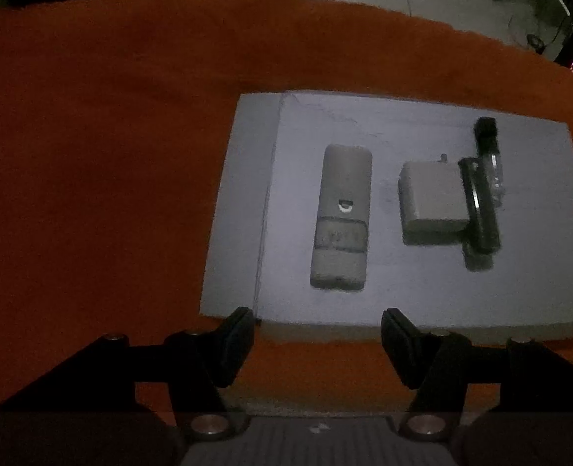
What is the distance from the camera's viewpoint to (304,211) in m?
0.327

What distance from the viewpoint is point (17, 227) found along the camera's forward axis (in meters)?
0.331

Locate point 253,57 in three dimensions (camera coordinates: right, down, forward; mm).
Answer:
(-42, -206, 398)

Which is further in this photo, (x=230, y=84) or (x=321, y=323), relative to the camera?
(x=230, y=84)

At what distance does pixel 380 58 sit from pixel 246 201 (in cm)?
24.0

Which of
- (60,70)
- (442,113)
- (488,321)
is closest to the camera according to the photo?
(488,321)

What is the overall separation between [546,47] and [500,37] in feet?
0.747

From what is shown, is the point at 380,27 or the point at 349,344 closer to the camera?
the point at 349,344

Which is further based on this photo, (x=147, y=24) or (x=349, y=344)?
(x=147, y=24)

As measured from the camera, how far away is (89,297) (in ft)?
1.008

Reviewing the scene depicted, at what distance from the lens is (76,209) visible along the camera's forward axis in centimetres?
33.7

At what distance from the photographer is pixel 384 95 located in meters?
0.377

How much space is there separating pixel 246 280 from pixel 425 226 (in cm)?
16.1

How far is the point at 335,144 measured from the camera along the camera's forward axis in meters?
0.340

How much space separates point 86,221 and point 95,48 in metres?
0.267

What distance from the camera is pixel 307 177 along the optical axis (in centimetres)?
33.9

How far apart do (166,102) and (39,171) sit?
172 millimetres

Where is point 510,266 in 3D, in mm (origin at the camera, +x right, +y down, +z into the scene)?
(208, 33, 296)

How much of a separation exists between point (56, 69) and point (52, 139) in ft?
0.436

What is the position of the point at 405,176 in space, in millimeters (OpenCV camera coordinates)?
(105, -50, 312)

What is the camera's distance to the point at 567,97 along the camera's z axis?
1.262 ft

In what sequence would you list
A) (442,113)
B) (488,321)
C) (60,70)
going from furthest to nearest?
(60,70) → (442,113) → (488,321)

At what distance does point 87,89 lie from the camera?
392 millimetres
